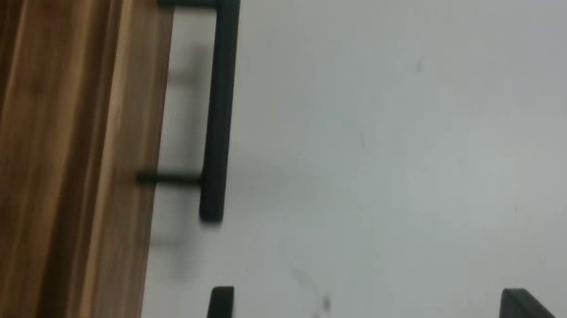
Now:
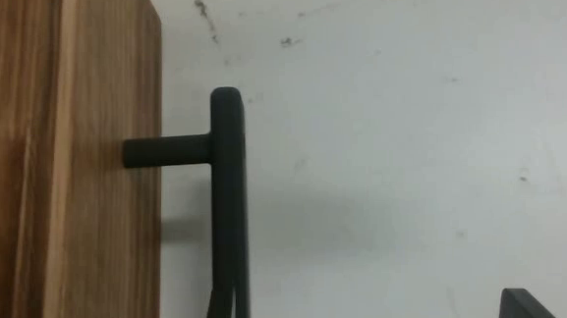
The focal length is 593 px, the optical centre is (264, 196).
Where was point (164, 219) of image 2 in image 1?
[170, 71]
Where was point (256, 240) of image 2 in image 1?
[234, 93]
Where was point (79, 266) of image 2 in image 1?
[134, 44]
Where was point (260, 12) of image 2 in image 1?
out of view
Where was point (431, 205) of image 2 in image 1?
[357, 81]
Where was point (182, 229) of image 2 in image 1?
[182, 79]
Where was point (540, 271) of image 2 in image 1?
[422, 128]
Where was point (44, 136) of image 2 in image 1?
out of view
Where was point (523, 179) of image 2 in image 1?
[419, 70]
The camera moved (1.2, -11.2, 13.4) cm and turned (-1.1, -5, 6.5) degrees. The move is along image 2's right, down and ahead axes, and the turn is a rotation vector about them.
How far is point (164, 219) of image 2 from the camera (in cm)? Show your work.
Same point in image 1: (170, 71)
Lens distortion: small
Without the rotation = (170, 71) rotated by (1.1, 5, -6.5) degrees = (208, 69)
Parallax in y = 69 - 219 = -150 px
Pixels from centre = 69 - 196 = -127 px
Depth = (focal length * move down - pixels from centre * move ahead) / parallax = (593 * (-11.2) - (-127) * 13.4) / (-150) = (-6641.6 - (-1701.8)) / (-150) = -4939.8 / (-150) = 32.9 cm
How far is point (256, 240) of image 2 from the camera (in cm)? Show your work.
Same point in image 1: (234, 93)
Lens distortion: small
Without the rotation = (234, 93) rotated by (1.1, 5, -6.5) degrees = (274, 83)
Parallax in y = 83 - 240 = -157 px
Pixels from centre = 83 - 196 = -113 px
Depth = (focal length * move down - pixels from centre * move ahead) / parallax = (593 * (-11.2) - (-113) * 13.4) / (-157) = (-6641.6 - (-1514.2)) / (-157) = -5127.4 / (-157) = 32.7 cm
